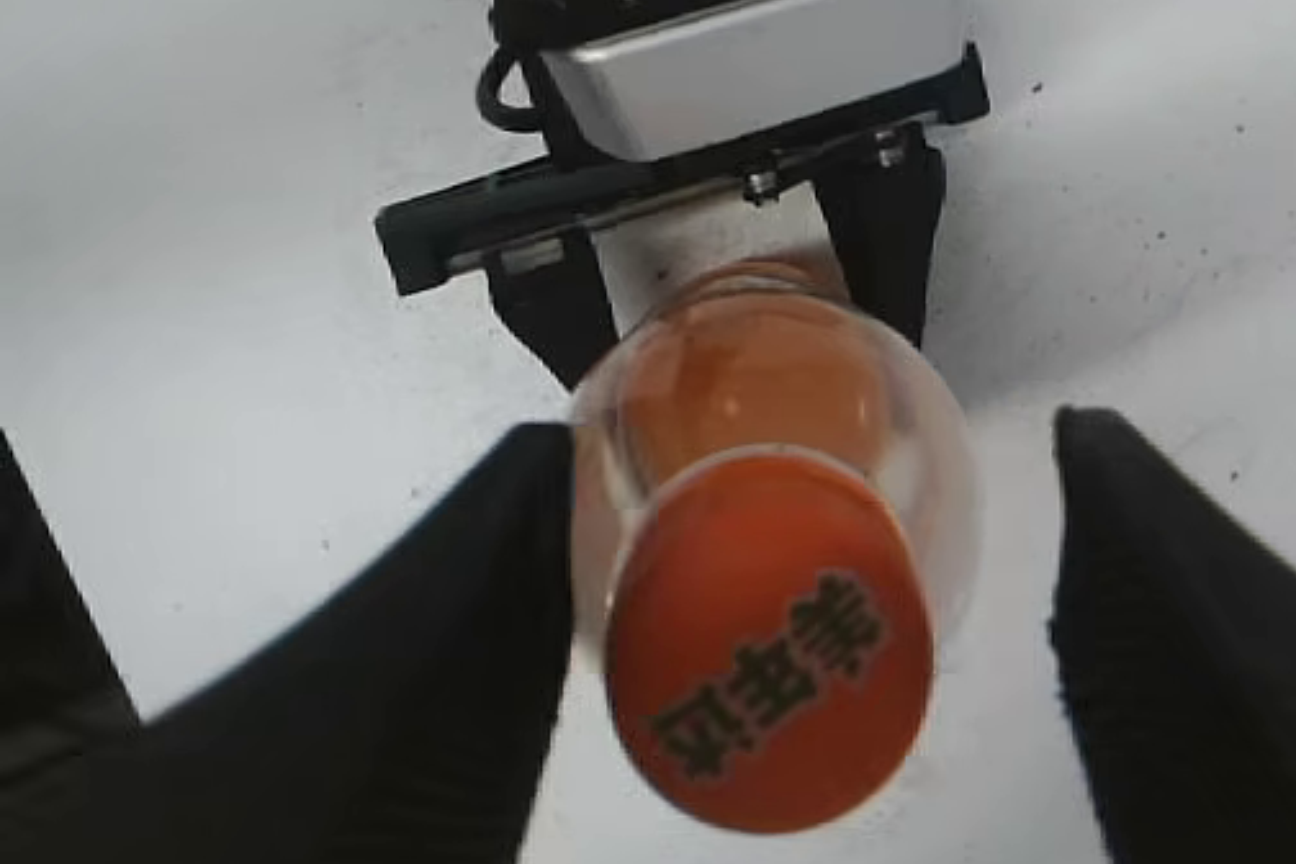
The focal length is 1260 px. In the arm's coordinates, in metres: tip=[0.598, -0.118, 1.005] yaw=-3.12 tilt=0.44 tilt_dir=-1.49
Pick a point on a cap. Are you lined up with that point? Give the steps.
Cap: pixel (767, 675)
Where the gripper would land: (816, 520)
Offset right in the image ~ -0.003 m
Offset up in the image ~ -0.009 m
Image right, in the arm's axes = (cos(yaw), sin(yaw)) = (cos(-3.12), sin(-3.12)) = (-1.000, -0.022)
Image up, in the arm's axes = (-sin(yaw), cos(yaw)) = (0.022, -1.000)
Move = offset right * image right + offset up * image up = -0.003 * (-1.000, -0.022) + (-0.009) * (0.022, -1.000) = (0.003, 0.009) m
New position = tip + move = (0.598, -0.118) + (0.003, 0.009) = (0.601, -0.109) m
Distance to move = sqrt(0.003**2 + 0.009**2) = 0.009 m
Lined up (within 0.02 m)? 0.009 < 0.02, so yes
